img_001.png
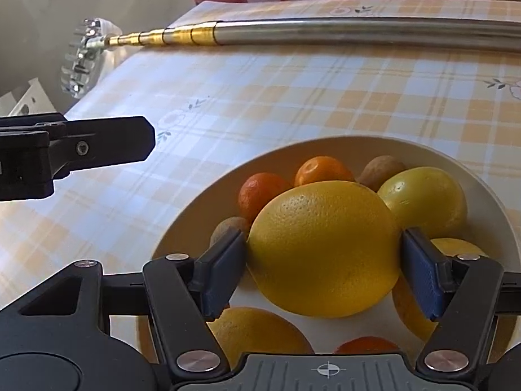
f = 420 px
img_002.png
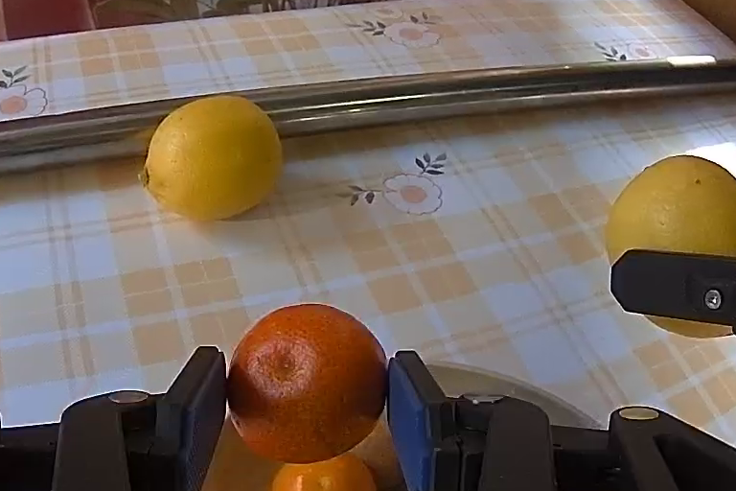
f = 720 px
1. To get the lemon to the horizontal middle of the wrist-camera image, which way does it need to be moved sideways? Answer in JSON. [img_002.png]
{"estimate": "right"}
